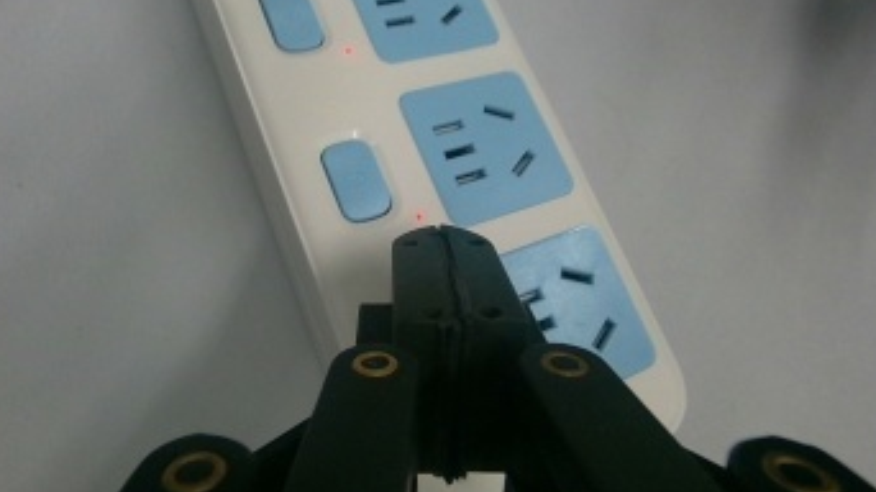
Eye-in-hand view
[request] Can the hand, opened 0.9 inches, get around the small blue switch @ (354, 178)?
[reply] Yes
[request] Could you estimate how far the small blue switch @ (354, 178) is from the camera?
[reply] The depth is 4.7 inches.
